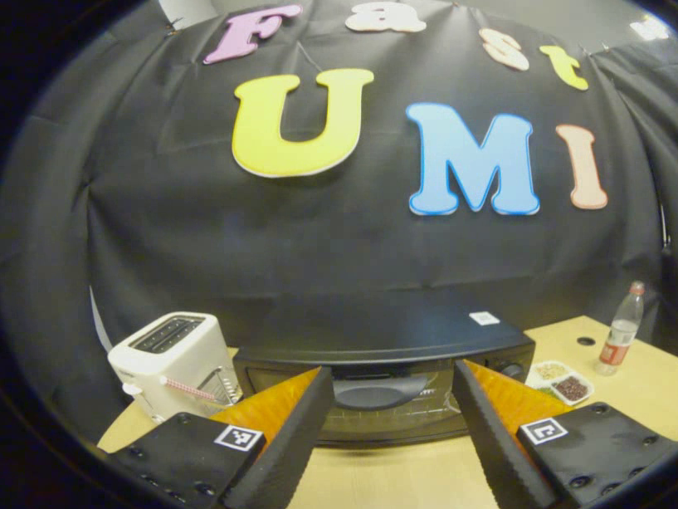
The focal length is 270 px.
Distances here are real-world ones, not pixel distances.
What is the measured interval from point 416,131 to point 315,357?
1.863 feet

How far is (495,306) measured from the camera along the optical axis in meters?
0.56

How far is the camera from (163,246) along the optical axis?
1.892 ft

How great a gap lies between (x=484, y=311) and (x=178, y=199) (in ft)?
2.28

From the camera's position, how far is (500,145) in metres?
0.54

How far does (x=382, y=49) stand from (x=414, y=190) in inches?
20.00

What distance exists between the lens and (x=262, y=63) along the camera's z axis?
1.820 feet

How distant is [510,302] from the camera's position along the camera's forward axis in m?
0.56

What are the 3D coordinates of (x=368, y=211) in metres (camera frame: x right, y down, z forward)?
(0.063, -0.106, 0.563)

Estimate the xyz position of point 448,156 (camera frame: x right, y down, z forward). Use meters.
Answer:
(0.249, -0.263, 0.544)

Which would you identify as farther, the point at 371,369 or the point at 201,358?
the point at 201,358

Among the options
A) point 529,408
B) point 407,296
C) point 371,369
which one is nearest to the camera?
point 529,408

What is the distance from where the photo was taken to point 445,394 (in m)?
0.24

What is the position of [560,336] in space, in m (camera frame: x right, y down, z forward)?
(0.554, 0.251, 0.473)

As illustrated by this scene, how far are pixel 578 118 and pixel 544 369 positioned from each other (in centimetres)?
91.6

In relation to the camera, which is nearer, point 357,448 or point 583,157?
point 357,448

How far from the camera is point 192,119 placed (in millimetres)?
554

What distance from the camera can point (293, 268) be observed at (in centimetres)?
58.2

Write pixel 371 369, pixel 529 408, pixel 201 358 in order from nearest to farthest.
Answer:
pixel 529 408
pixel 371 369
pixel 201 358

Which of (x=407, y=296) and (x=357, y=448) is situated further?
(x=407, y=296)

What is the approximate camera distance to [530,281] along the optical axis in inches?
21.66

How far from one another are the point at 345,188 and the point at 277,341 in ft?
1.29

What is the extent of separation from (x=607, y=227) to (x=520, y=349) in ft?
2.48
